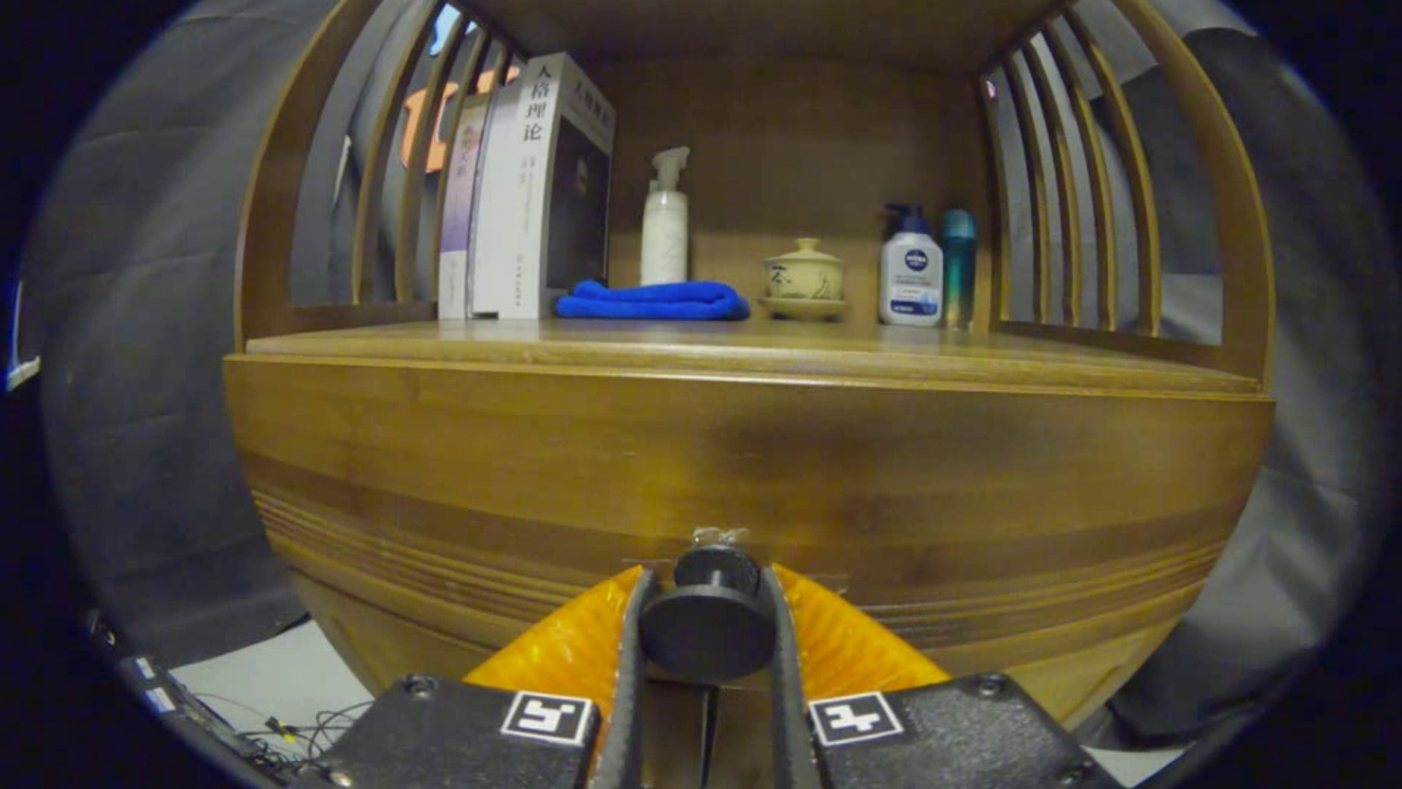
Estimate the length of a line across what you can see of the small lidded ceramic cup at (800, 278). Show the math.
Real size ≈ 6.7 cm
Edge pixels: (767, 278), (843, 278)
Size in pixels = 843 − 767 = 76 px
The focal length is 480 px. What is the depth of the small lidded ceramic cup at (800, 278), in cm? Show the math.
Depth = focal length × real size ÷ size in pixels = 480 × 6.7 ÷ 76 = 42.3 cm
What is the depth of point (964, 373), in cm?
13.3
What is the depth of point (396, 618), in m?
0.160
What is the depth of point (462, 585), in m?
0.154
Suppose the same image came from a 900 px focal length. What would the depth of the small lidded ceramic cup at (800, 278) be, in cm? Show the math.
Depth = focal length × real size ÷ size in pixels = 900 × 6.7 ÷ 76 = 79.3 cm
